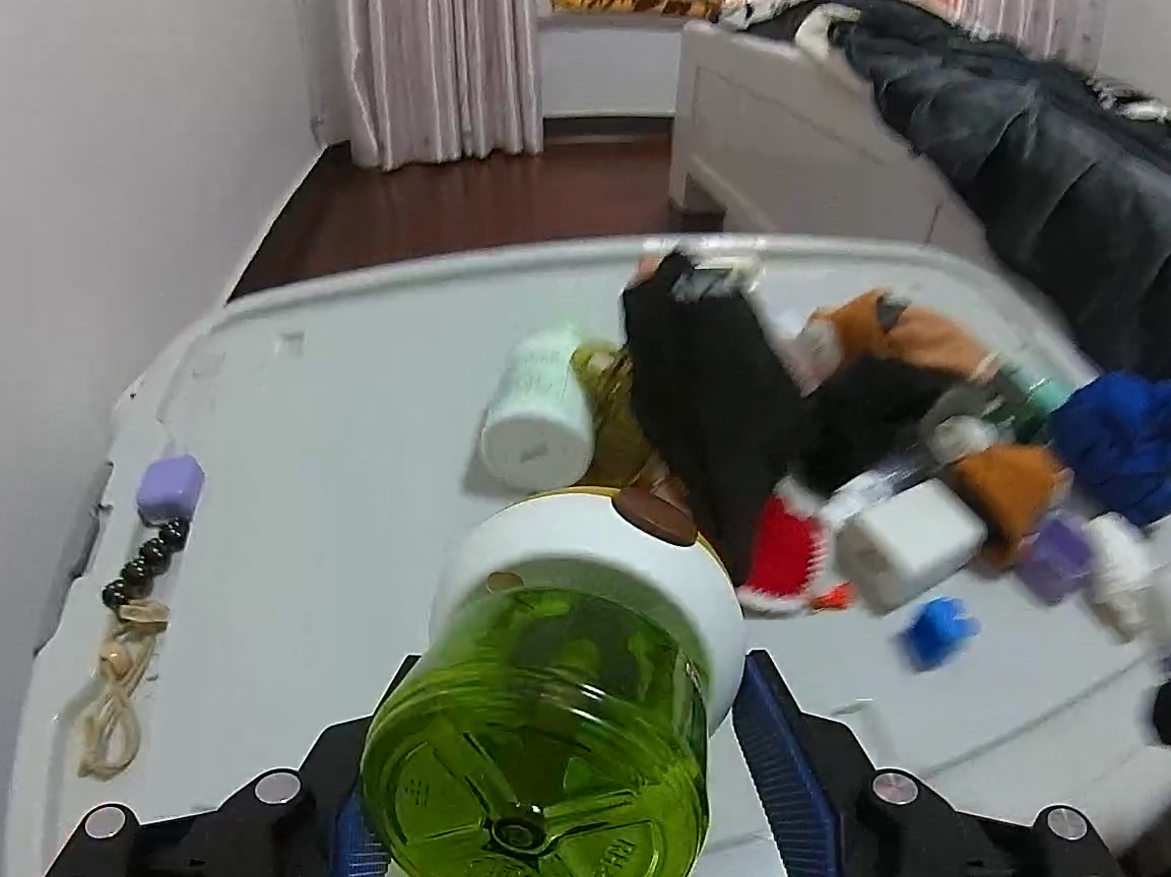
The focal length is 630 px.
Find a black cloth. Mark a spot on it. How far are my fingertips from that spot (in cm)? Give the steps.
Where the fingertips would meet: pixel (585, 679), depth ≈ 13.1 cm
Black cloth: pixel (717, 404), depth ≈ 22.3 cm
Forward = object depth − fingertip depth = 22.3 − 13.1 = 9.2 cm
Right of the fingertips ≈ 4.8 cm
Down from the fingertips ≈ -7.6 cm
Straight-line distance = √(forward² + right² + down²) = √(9.2² + 4.8² + (-7.6)²) = 12.9 cm
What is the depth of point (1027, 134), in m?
0.37
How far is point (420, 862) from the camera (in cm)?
7.7
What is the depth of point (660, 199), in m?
1.46
